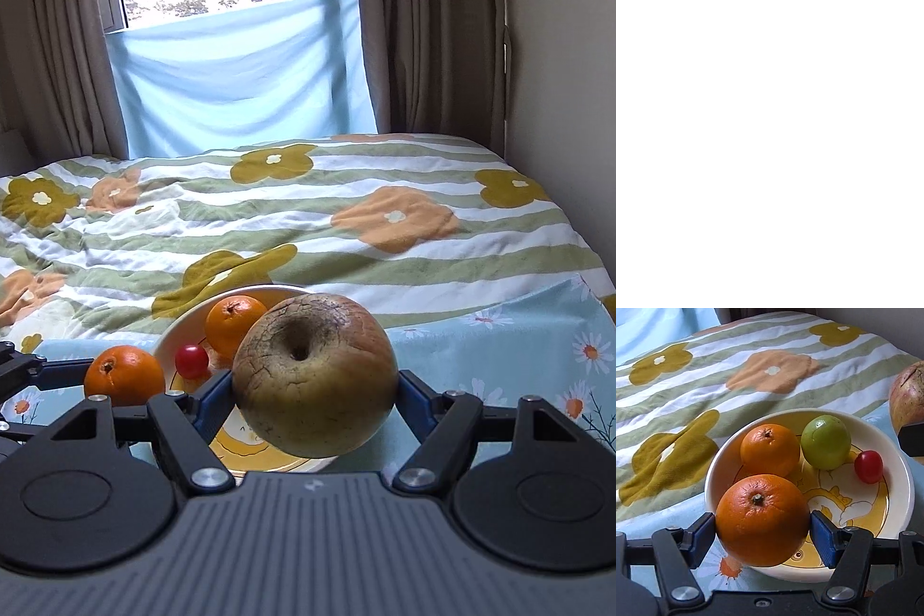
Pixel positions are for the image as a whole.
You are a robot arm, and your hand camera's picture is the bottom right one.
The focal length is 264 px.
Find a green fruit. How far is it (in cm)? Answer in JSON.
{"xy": [826, 441], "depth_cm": 25.2}
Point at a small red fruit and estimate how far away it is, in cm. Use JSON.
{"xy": [869, 467], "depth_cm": 24.8}
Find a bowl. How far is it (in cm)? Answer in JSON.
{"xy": [902, 485], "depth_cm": 22.5}
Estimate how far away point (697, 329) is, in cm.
135.9
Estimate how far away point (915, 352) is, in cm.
88.1
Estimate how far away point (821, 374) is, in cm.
73.9
